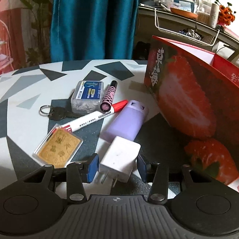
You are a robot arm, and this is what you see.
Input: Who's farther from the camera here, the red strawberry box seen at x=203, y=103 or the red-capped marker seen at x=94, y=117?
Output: the red-capped marker
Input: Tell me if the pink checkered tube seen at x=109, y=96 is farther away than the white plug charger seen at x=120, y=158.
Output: yes
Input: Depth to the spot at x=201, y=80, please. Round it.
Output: 14 cm
